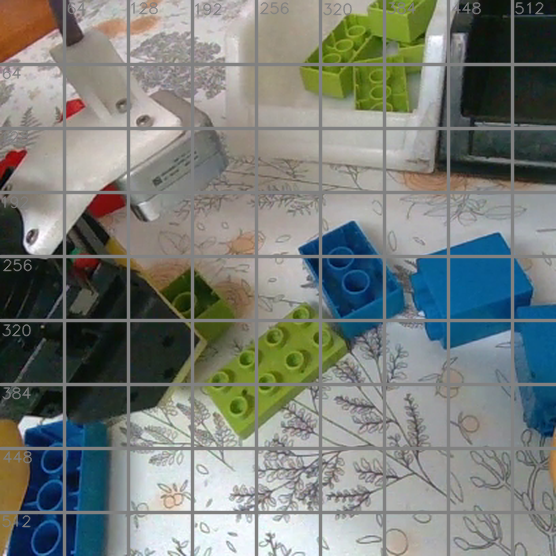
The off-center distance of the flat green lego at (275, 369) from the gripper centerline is 0.3 cm left.
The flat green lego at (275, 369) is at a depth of 24.4 cm.
